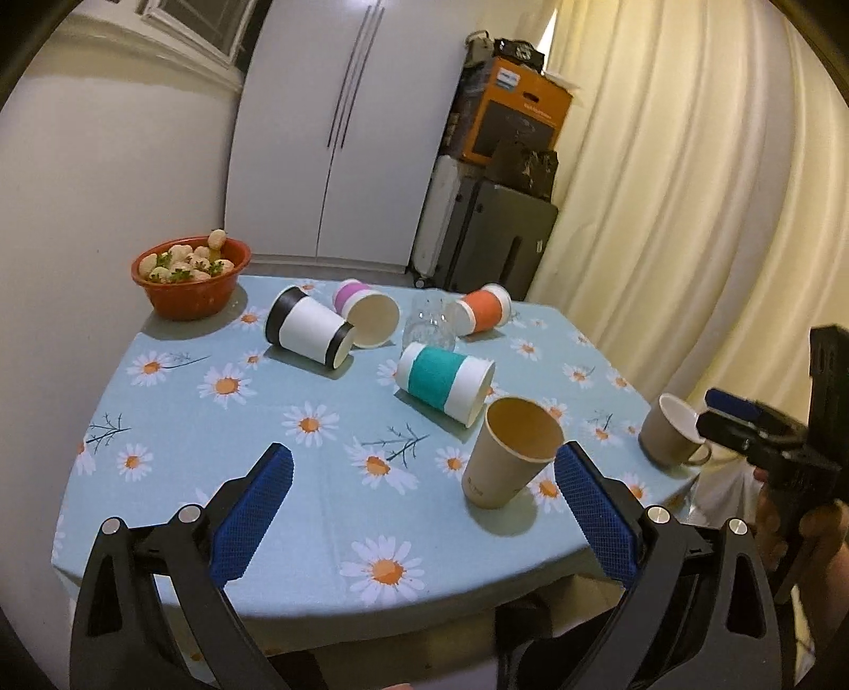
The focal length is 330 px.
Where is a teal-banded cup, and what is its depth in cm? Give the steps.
Pixel: (452, 381)
Edge pixels: (433, 407), (452, 352)
Span in the image = sqrt((452 - 433)^2 + (407 - 352)^2) = 58 px
Actual span: about 5.9 cm
Depth = focal length * actual span / span in the image = 330 * 5.9 / 58 = 33.6 cm
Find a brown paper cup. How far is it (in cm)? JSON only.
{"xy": [520, 437], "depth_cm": 27.7}
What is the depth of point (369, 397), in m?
0.351
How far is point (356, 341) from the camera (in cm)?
41.0
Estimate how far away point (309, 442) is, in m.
0.280
